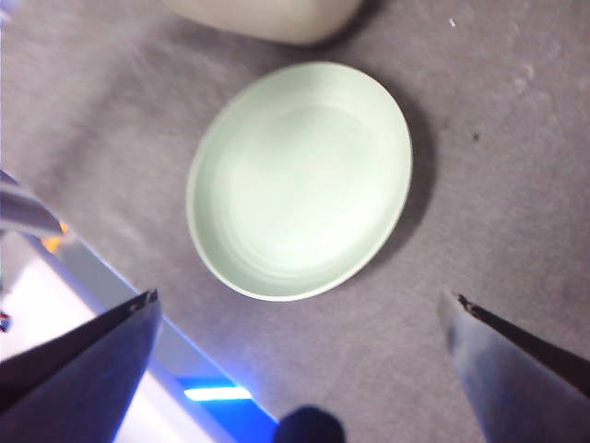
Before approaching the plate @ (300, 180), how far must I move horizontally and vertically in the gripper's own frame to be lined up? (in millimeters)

1 millimeter left; 23 millimeters down.

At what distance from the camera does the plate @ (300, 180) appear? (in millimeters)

~350 millimeters.

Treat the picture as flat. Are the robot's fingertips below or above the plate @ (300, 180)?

In the picture, the robot's fingertips are below the plate @ (300, 180).

